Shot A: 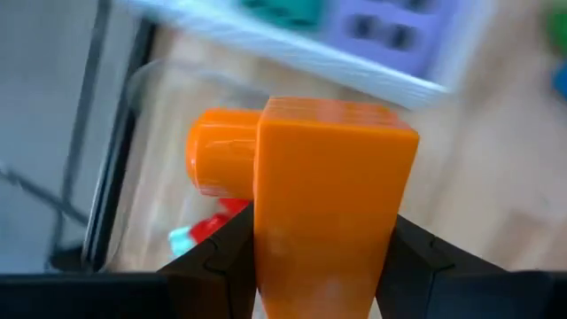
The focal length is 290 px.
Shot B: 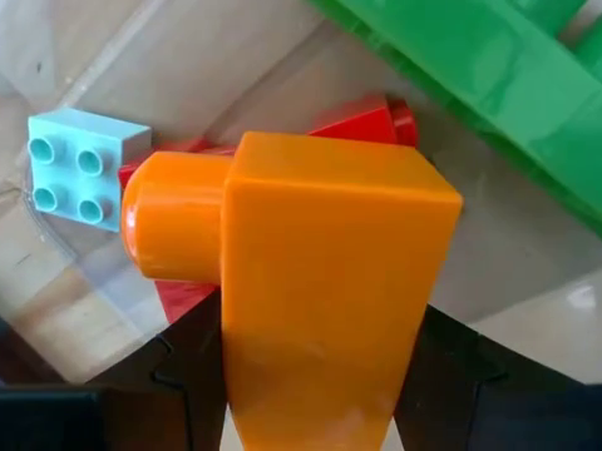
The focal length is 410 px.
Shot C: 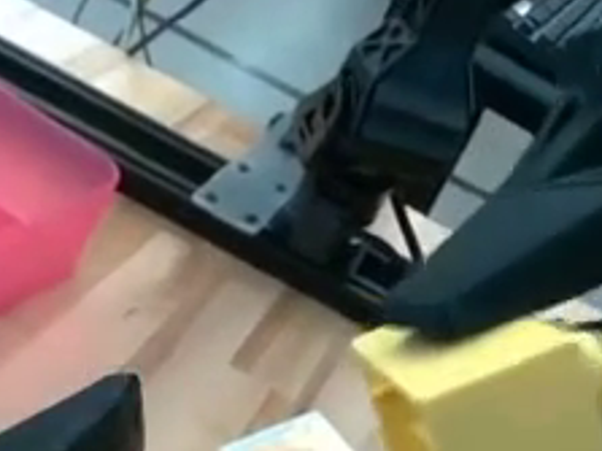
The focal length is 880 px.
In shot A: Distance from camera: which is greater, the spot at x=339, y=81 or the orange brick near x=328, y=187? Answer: spot at x=339, y=81
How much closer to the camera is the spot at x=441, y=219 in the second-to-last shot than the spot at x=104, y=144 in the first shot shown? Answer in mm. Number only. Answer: 315
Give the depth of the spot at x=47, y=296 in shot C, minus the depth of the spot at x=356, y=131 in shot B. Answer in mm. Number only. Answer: 391
